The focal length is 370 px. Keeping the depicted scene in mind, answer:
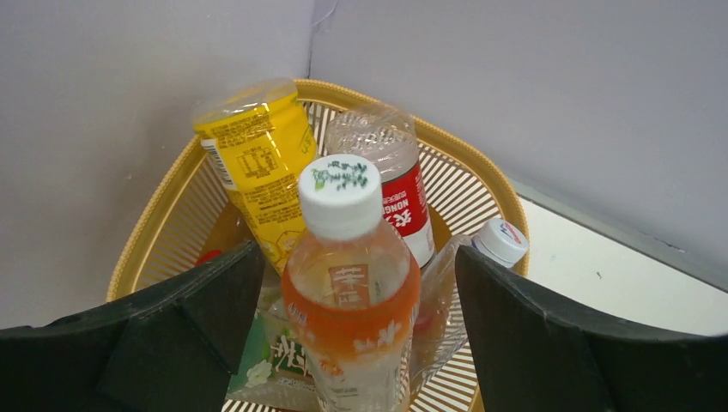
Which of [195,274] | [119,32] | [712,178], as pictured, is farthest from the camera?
[712,178]

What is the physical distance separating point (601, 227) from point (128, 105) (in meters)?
0.701

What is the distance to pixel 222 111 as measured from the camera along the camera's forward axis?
0.216m

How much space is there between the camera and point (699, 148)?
0.463 meters

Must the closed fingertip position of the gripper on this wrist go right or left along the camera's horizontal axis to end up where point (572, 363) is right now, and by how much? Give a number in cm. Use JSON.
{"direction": "right", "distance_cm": 3.9}

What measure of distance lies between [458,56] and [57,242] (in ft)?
1.491

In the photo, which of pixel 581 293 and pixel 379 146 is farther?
pixel 581 293

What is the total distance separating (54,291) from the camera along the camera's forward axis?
0.739ft

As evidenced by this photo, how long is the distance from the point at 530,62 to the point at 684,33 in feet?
0.469

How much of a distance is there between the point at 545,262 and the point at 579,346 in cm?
60.1

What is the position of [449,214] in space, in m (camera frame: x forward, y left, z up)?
(0.318, -0.069, -0.003)

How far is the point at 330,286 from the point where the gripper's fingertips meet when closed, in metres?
0.024

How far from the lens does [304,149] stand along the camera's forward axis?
0.763ft

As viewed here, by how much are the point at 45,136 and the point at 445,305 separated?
253 millimetres

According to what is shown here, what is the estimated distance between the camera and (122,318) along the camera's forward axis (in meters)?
0.072

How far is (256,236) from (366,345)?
13.0 cm

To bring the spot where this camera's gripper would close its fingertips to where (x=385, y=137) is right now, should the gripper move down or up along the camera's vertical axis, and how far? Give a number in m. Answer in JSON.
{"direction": "up", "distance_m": 0.065}

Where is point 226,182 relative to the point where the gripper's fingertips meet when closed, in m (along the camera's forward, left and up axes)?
(0.078, 0.083, 0.033)

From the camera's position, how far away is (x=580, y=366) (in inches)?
2.35

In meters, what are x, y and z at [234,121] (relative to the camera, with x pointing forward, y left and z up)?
(0.209, 0.075, 0.050)

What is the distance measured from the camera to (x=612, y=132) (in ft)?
1.627

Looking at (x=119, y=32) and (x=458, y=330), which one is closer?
(x=119, y=32)

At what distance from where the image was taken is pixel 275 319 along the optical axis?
0.838 ft

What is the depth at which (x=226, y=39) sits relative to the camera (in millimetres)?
312

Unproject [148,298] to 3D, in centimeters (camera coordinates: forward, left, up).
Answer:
(8.8, 5.3, -2.1)

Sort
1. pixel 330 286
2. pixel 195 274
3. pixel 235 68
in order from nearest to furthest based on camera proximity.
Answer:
pixel 195 274 < pixel 330 286 < pixel 235 68
